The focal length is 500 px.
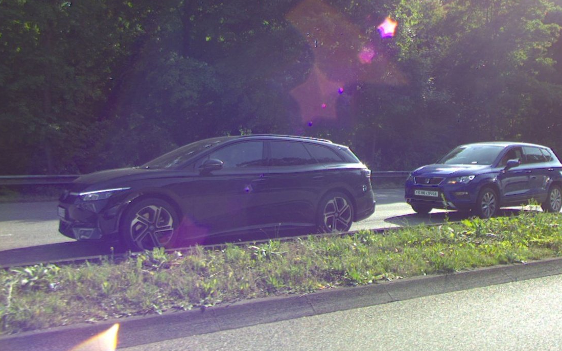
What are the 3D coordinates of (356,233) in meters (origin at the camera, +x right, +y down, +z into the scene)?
(1.04, 0.77, 7.01)

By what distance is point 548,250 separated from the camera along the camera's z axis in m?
7.39

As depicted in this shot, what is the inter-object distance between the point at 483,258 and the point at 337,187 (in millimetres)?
2462

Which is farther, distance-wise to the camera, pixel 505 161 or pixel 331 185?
pixel 505 161

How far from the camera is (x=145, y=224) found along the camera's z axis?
20.2 ft

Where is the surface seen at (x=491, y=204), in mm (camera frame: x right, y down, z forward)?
(4308, 567, 10367)

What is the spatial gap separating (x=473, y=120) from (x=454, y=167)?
89.8ft

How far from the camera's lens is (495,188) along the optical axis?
10503 mm

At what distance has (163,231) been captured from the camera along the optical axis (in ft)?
20.3

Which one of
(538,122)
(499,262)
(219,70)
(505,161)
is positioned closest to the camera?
(499,262)

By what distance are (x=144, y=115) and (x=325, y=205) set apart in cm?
1855

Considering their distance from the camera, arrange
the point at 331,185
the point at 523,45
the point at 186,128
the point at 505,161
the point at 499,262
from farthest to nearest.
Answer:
the point at 523,45 → the point at 186,128 → the point at 505,161 → the point at 331,185 → the point at 499,262

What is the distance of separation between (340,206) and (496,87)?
26.8m

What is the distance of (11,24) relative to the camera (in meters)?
19.4

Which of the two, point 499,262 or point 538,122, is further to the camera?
point 538,122

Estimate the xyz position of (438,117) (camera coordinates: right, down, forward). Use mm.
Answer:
(12423, -4417, 39839)

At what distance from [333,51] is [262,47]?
3442 mm

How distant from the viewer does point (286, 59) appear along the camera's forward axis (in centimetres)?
2196

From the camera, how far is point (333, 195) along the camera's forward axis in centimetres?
781

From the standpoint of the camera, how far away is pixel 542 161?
1147 cm

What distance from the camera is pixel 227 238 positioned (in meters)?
7.36

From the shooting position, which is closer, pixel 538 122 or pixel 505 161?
pixel 505 161

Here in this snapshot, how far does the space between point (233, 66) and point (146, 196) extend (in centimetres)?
1789
